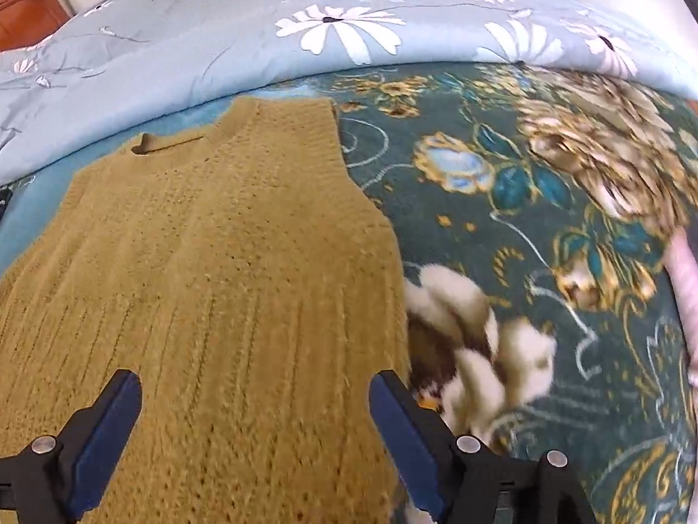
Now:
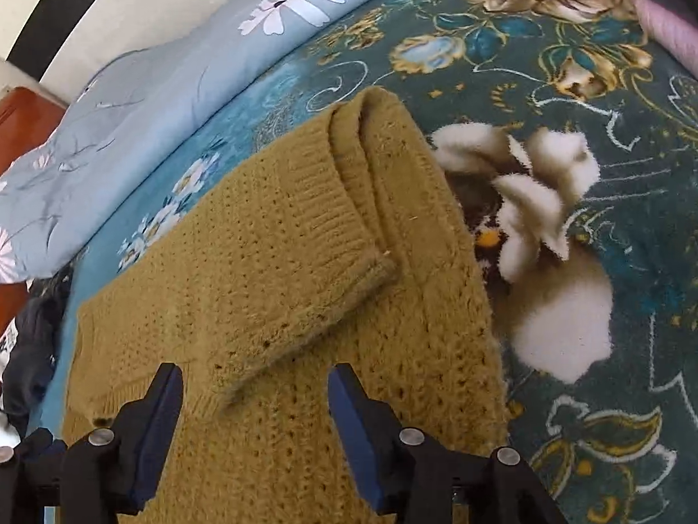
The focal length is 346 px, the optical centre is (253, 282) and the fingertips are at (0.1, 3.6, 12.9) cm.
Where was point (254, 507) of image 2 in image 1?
out of view
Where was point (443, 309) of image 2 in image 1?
[358, 464]
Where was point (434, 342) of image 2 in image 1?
[341, 489]
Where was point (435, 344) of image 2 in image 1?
[341, 491]
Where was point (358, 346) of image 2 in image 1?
[273, 457]
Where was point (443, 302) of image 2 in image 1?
[360, 458]
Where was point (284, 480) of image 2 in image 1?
out of view
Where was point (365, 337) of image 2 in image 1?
[281, 451]
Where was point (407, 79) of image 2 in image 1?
[423, 185]
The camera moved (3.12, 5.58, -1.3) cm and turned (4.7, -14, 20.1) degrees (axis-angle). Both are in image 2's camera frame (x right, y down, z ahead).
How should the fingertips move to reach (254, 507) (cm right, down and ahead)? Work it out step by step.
Match in image 1: out of view, so can't triangulate
Depth by eye: about 14.4 cm
Right of the camera: about 0.1 cm
Down from the camera: about 11.1 cm
From the fingertips = (right, down, depth) - fingertips = (0.1, 11.1, 14.4) - (0.1, 3.6, 12.9) = (0.0, 7.5, 1.5) cm
Between the fingers? no
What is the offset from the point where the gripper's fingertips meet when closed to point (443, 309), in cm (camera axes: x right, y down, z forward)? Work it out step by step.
Match in image 1: (358, 464)
Lens distortion: too large to triangulate
Depth by eye: about 12.3 cm
Right of the camera: about 7.6 cm
Down from the camera: about 1.1 cm
From the fingertips = (right, down, depth) - fingertips = (7.6, 1.1, 12.3) - (0.1, 3.6, 12.9) = (7.5, -2.5, -0.6) cm
Between the fingers? no
